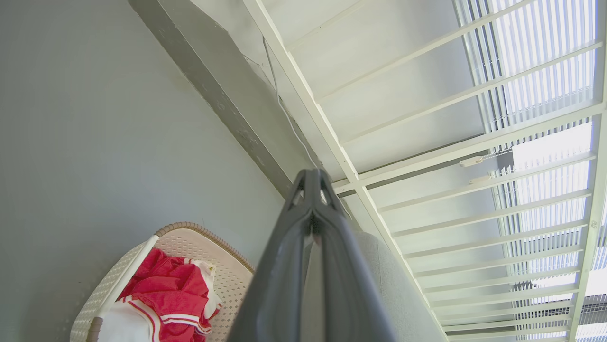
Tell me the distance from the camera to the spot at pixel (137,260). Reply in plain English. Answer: It's about 28 centimetres away.
